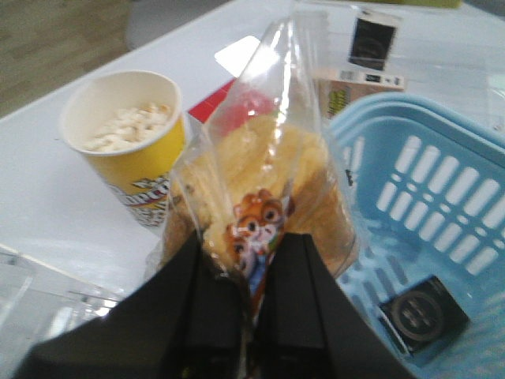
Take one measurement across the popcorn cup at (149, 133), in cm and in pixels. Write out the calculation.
Actual size ≈ 11.0 cm
Endpoints: (102, 177), (181, 104)
Apparent size = √((181 − 102)² + (177 − 104)²) = 108 px
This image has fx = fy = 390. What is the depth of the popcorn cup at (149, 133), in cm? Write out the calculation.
Distance from the camera = focal length × actual size ÷ apparent size = 390 × 11.0 ÷ 108 = 39.7 cm
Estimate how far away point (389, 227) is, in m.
0.470
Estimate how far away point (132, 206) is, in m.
0.458
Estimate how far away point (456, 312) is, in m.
0.383
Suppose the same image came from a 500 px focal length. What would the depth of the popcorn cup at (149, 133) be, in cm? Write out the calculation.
Distance from the camera = focal length × actual size ÷ apparent size = 500 × 11.0 ÷ 108 = 50.9 cm
